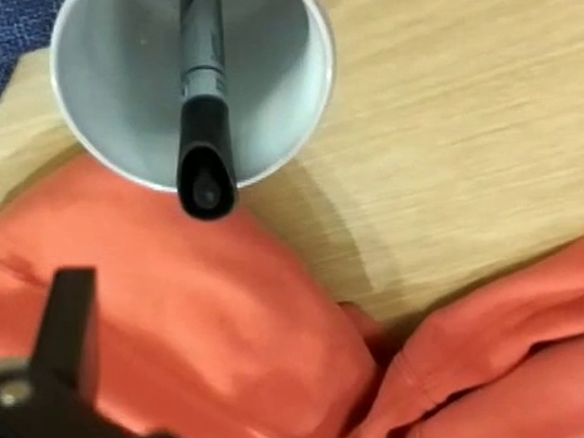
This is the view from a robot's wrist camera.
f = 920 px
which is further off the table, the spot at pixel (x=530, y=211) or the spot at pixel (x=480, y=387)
The spot at pixel (x=480, y=387).

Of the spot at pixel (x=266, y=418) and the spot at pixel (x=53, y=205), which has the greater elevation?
The spot at pixel (x=266, y=418).

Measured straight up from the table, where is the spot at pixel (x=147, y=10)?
3.6 centimetres.

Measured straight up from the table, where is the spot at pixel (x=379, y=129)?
0.0 centimetres.

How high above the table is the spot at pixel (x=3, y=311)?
4.6 centimetres.

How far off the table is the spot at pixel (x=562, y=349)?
2.3 centimetres.

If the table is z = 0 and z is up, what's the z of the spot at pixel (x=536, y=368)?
2.8 centimetres.

